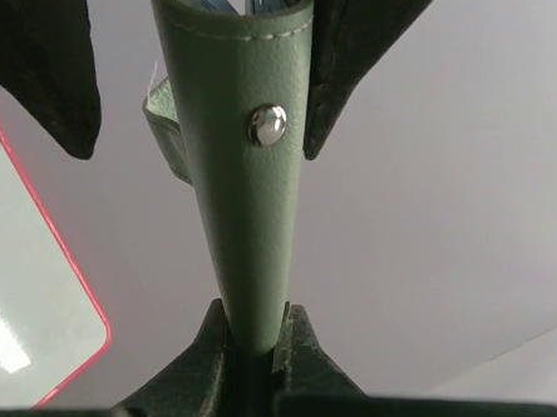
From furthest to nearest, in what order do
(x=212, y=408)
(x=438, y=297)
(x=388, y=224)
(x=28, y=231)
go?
(x=438, y=297) > (x=388, y=224) > (x=28, y=231) > (x=212, y=408)

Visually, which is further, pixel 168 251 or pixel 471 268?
pixel 471 268

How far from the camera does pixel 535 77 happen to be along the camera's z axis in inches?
28.27

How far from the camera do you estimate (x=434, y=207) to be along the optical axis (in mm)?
724

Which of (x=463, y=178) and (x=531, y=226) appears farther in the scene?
(x=531, y=226)

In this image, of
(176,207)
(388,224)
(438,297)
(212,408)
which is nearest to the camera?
(212,408)

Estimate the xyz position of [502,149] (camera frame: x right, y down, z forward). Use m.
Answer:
(0.302, -0.079, 0.733)

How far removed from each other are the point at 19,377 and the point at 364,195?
0.442 meters

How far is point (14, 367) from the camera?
21.58 inches

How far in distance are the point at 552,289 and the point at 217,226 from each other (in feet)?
2.828

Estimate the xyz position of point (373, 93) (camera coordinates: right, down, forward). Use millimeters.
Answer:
(113, -137, 658)

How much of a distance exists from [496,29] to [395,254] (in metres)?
0.309

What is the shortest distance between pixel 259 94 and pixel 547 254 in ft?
2.753

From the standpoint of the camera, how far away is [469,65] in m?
0.687

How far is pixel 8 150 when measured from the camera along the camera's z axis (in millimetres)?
570

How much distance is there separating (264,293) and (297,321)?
0.026 m

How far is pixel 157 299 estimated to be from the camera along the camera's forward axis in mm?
668

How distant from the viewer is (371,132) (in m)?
0.671

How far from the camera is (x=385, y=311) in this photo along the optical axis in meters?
0.744

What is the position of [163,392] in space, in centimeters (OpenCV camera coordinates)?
(-1.7, 2.8, 8.1)

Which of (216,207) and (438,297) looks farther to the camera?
(438,297)

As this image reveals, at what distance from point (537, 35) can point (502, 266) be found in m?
0.317

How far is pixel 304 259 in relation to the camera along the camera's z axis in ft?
2.254
